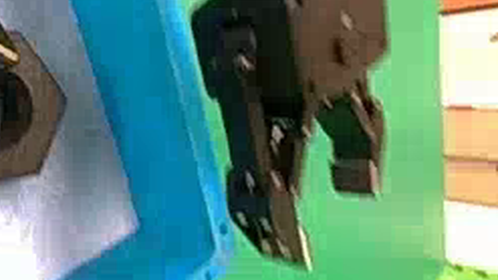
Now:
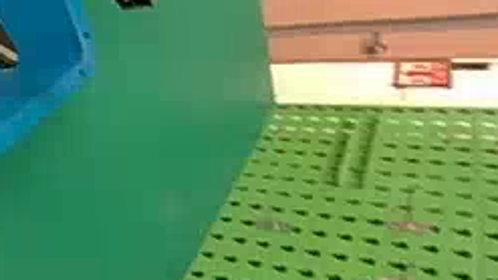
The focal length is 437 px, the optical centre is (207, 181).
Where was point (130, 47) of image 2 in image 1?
hidden
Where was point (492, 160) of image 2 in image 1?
out of view
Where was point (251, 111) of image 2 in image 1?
[414, 269]
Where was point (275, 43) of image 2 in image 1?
[453, 177]
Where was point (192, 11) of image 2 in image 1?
hidden
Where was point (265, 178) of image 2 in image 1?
out of view
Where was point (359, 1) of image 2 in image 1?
out of view
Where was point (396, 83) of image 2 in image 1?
out of view
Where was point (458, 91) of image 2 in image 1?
out of view
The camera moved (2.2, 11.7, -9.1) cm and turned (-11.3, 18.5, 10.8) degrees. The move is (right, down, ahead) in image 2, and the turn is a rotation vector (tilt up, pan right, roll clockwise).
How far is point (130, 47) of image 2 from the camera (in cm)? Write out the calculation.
In image 1: hidden, so can't triangulate
Depth ≈ 63.8 cm
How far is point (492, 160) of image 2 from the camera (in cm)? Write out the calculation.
In image 1: out of view, so can't triangulate
Depth ≈ 88.9 cm
